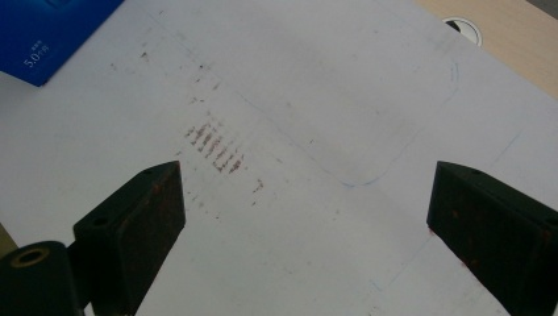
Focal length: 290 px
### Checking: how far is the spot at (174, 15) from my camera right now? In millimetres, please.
401 millimetres

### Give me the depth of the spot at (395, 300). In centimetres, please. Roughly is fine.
31 centimetres

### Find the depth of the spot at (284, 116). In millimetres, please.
359 millimetres

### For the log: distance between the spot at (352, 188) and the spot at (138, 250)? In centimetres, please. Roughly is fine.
29 centimetres

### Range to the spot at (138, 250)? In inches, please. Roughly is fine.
3 inches

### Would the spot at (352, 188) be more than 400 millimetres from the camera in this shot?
no

